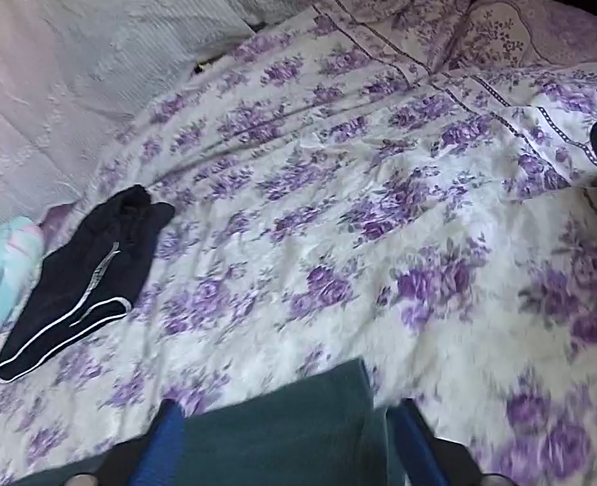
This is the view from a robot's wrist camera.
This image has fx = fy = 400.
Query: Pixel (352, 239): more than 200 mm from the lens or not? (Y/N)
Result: Y
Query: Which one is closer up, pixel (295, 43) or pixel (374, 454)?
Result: pixel (374, 454)
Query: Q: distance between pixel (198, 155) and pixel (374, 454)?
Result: 471 mm
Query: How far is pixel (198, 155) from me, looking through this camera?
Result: 526 mm
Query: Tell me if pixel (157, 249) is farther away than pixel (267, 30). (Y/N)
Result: N
